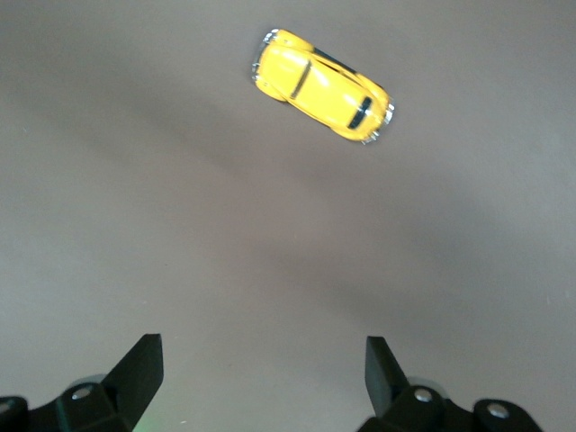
- Which way should you move, and how far in each direction, so you point directly at the yellow beetle car located at [297, 74] (inches)?
- I'd say 0.7 in right and 6.0 in up.
- Along the gripper's pointing direction, would the yellow beetle car located at [297, 74] lie beyond a 6 in advance? (Y/N)
- N.
